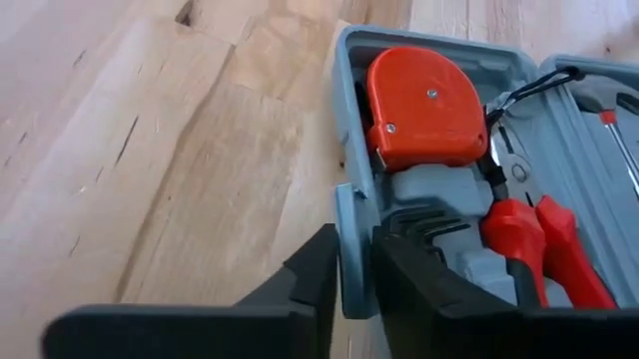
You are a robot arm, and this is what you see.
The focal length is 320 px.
How far is pixel column 540, row 147 to the orange tape measure at column 424, row 105? 8.0 cm
Please give distance of the tray at column 439, row 186 from pixel column 87, row 28. 17.2 cm
Report the depth value at the tray at column 439, row 186. 13.4 cm
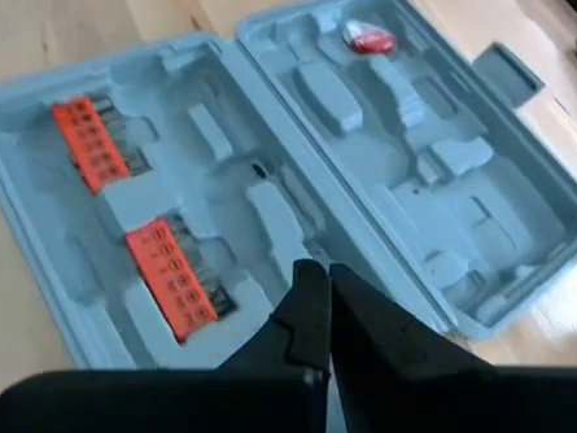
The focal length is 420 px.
How far is pixel column 490, row 281 to the open blue-grey moulded plastic case at column 265, row 226? 11.5 cm
Please give distance of pixel column 166, row 276 from pixel column 381, row 25. 21.3 cm
Report the depth value at the open blue-grey moulded plastic case at column 265, row 226. 18.4 cm
